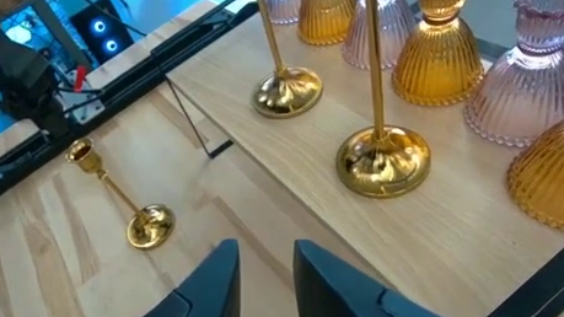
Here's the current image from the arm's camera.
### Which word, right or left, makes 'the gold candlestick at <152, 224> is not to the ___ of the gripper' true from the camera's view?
right

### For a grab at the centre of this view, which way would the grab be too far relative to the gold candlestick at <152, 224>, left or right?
right

